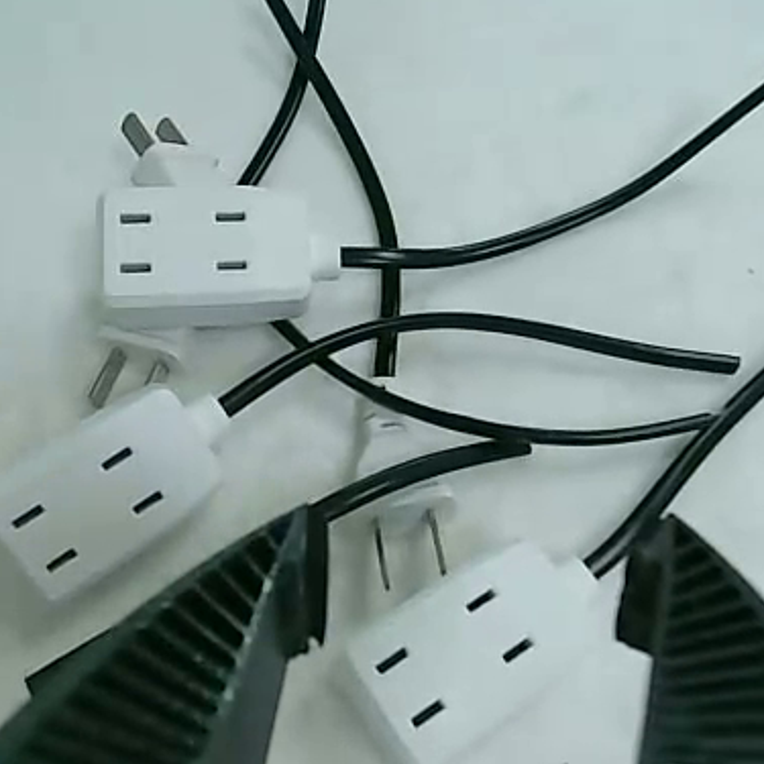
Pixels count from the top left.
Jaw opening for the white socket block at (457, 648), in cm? 3.0
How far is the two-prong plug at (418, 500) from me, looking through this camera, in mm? 205
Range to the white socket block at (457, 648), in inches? 7.2
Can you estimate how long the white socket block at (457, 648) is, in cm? 5.7
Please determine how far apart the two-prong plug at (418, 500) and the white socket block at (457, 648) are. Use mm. 36
